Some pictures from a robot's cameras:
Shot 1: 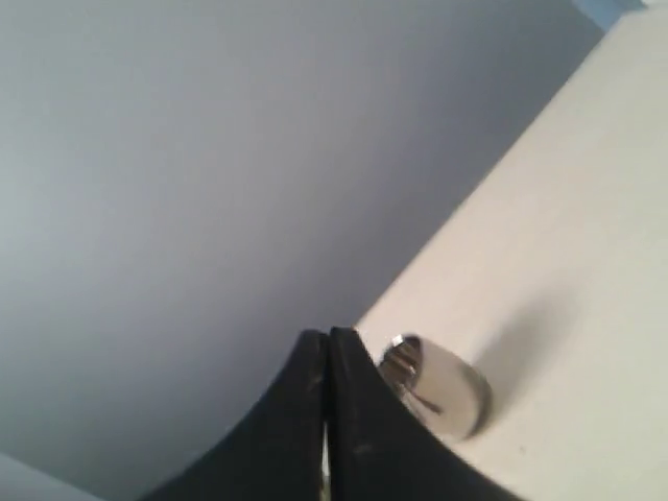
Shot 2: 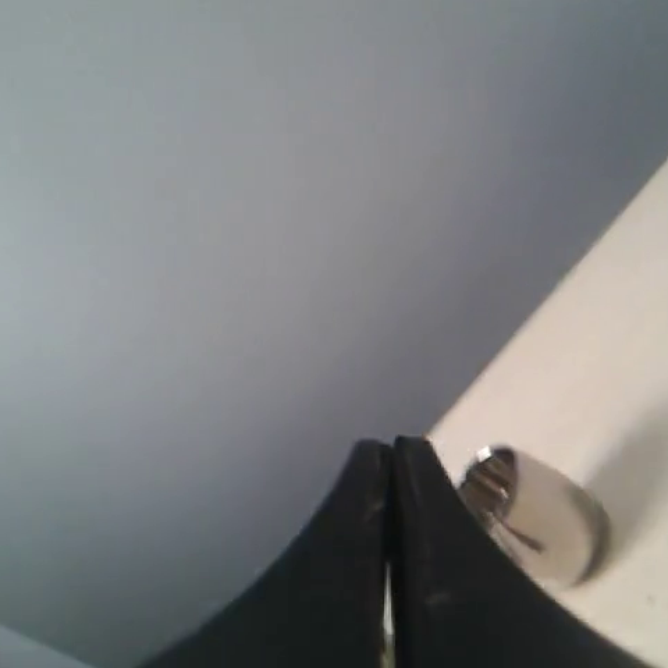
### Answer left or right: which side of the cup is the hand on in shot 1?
Left

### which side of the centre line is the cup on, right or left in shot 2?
Right

